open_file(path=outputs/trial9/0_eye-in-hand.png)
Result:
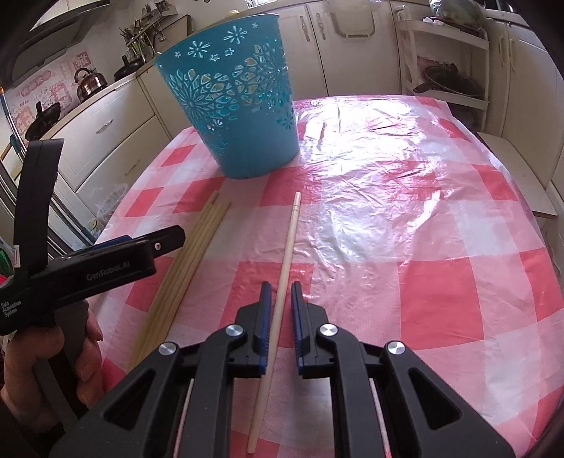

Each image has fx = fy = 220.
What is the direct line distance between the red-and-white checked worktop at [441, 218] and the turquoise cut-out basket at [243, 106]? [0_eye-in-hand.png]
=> approx 18.2 centimetres
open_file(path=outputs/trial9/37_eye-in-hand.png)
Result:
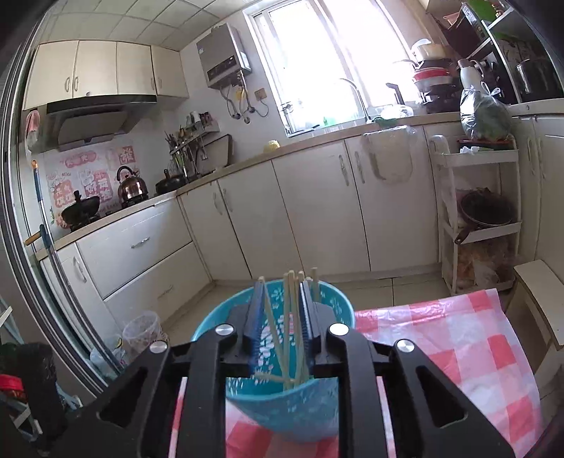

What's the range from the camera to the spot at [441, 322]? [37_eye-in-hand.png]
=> Looks like 23.7 centimetres.
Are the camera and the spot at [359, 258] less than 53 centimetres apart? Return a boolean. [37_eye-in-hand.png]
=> False
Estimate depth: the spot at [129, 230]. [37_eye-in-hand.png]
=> Roughly 100.1 centimetres from the viewpoint.
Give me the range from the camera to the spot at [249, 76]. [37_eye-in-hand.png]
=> The camera is 135.3 centimetres from the spot at [249, 76].
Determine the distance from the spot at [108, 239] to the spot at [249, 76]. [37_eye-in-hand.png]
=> Roughly 151.5 centimetres.
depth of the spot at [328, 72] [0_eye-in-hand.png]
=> Around 78.5 centimetres.
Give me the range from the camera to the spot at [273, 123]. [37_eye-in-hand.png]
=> The depth is 146.6 centimetres.
